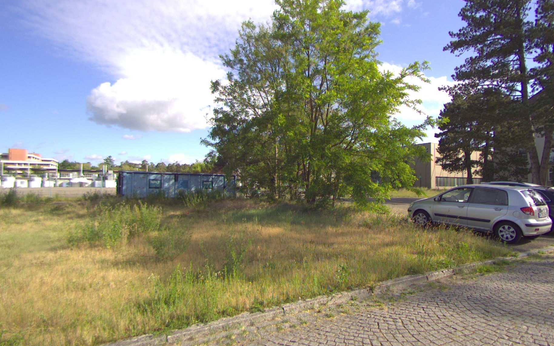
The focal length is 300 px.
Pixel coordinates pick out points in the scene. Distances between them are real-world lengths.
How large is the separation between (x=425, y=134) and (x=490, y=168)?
44683mm

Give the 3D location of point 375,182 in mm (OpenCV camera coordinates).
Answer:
(4201, 385, 12710)

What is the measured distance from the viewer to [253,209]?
11.7m

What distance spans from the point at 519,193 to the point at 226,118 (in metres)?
11.2

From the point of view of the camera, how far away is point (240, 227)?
888 cm

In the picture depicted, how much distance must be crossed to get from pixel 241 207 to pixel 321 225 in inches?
163

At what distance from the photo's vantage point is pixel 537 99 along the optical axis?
21213mm

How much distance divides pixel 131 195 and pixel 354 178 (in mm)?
10768

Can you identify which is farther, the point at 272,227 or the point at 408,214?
the point at 408,214

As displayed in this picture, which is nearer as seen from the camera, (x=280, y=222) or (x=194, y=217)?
(x=280, y=222)

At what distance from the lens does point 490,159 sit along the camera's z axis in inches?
1807

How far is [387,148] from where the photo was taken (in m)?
11.2

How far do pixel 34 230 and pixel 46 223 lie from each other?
91 centimetres

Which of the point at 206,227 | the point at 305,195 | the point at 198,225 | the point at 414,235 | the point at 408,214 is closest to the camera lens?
the point at 414,235

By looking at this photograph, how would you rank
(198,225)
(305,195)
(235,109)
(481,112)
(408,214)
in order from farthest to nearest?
(481,112) > (235,109) > (305,195) > (408,214) > (198,225)

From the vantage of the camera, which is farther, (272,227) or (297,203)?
(297,203)

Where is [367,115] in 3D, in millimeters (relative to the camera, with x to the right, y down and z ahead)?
(3153, -1935, 10388)

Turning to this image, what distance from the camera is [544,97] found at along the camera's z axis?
2066 centimetres

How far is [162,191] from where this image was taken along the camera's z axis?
1573 cm

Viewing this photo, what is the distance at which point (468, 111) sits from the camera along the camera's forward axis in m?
22.4

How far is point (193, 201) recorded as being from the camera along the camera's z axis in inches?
500

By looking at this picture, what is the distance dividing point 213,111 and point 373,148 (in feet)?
31.4

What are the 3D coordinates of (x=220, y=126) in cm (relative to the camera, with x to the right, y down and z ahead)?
(-286, -226, 1509)
